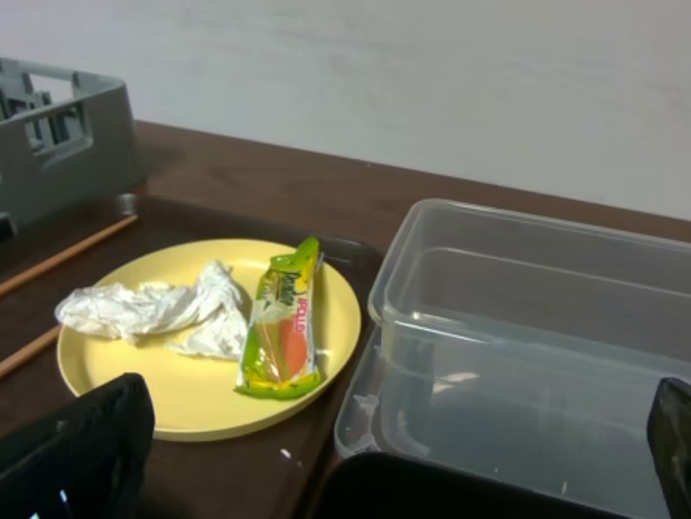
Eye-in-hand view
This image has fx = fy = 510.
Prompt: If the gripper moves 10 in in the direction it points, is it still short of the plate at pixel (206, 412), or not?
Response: no

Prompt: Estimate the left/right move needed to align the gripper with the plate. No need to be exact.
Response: The left/right gap between the gripper fingers and the plate measures 4 in left.

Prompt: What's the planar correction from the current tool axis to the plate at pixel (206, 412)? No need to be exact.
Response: To center the plate at pixel (206, 412) on the tool axis, the gripper moves 4 in left and 5 in down.

